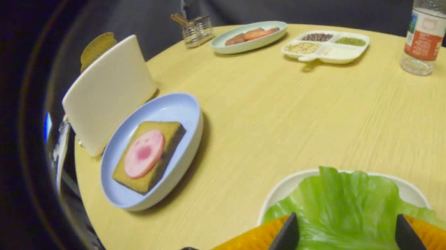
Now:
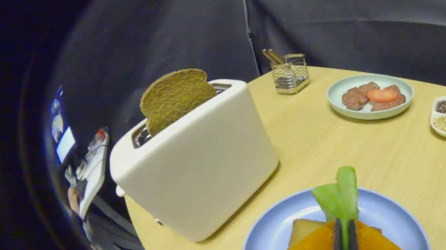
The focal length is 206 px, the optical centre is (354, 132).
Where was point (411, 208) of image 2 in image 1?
[220, 111]
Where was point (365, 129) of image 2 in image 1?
[230, 60]
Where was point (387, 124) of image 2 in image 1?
[251, 54]
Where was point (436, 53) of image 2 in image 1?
[334, 1]
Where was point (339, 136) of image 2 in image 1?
[207, 69]
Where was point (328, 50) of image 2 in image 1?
[243, 11]
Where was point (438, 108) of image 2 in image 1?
[303, 38]
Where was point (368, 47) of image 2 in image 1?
[274, 3]
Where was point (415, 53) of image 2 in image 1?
[314, 3]
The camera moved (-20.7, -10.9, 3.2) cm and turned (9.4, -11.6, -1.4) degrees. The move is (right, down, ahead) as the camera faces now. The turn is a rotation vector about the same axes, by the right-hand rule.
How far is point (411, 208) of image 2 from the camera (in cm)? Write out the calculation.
Match in image 1: (220, 111)
Lens distortion: too large to triangulate
Depth by eye ≈ 24.4 cm
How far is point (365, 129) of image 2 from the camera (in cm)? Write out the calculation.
Match in image 1: (230, 60)
Lens distortion: too large to triangulate
Depth by eye ≈ 40.0 cm
